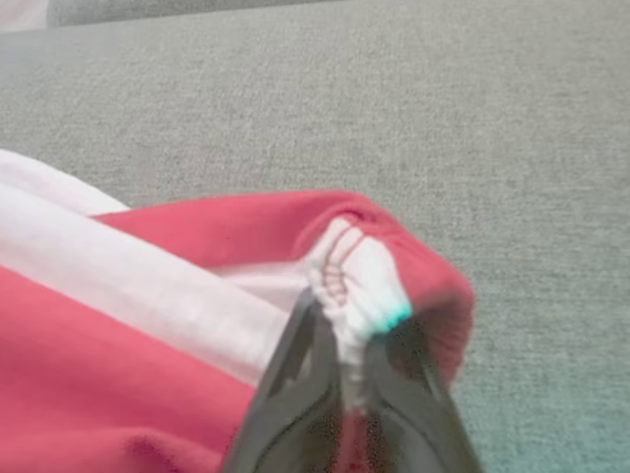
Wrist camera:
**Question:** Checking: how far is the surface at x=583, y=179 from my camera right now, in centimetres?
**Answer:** Around 16.9 cm.

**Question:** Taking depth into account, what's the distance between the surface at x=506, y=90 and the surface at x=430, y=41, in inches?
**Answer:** Around 2.0 in.

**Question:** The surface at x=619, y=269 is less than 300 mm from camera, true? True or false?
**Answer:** True.

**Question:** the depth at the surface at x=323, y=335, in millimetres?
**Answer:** Around 90 mm.

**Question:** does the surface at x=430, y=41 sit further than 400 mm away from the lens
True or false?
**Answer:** False.

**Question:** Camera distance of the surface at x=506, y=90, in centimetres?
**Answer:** Around 20.9 cm.

